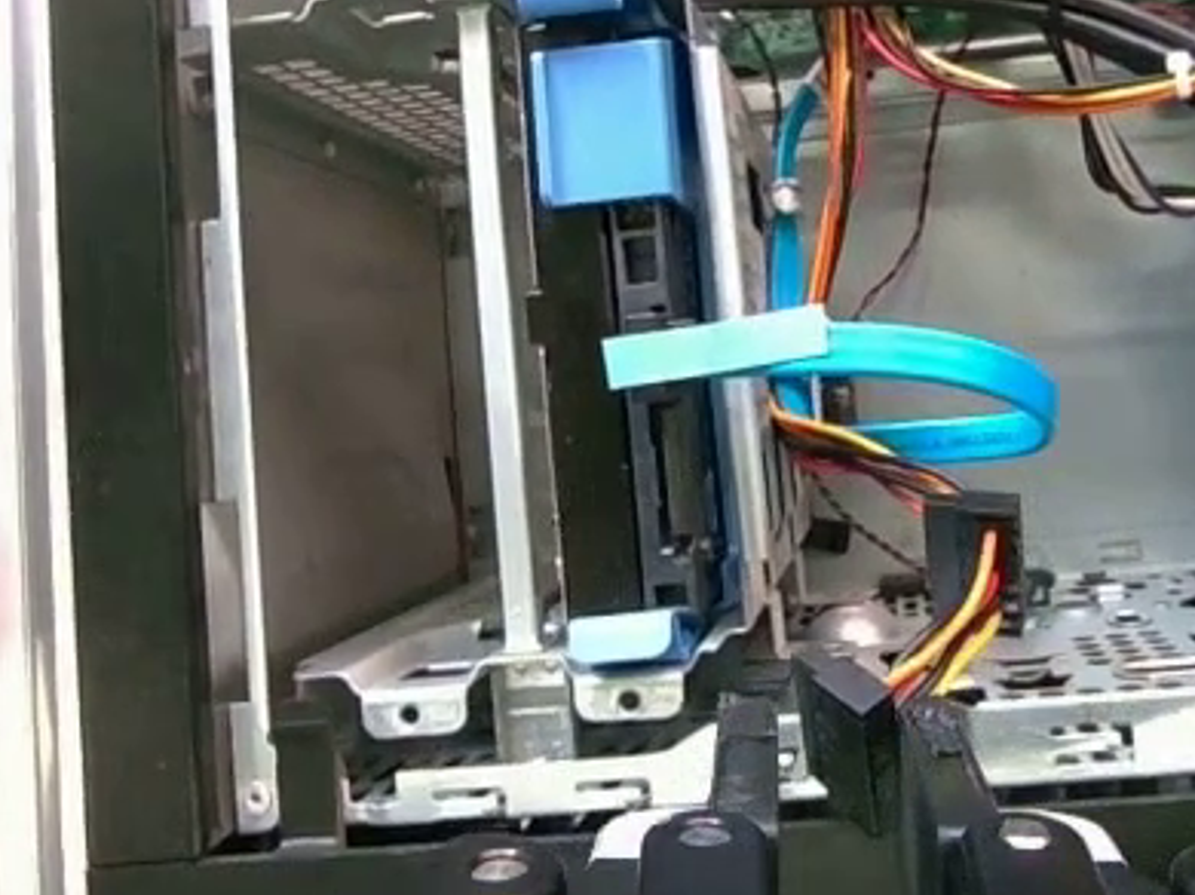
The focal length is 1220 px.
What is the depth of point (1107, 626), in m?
0.270
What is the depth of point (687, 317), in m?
0.203
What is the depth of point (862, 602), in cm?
32.4
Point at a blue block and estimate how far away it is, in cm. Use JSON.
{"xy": [605, 99], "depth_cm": 20.0}
